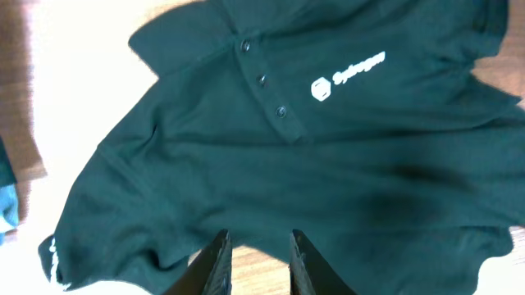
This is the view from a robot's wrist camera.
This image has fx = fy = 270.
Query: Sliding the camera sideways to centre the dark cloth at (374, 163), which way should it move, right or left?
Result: right
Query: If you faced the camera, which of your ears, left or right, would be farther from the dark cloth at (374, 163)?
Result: right
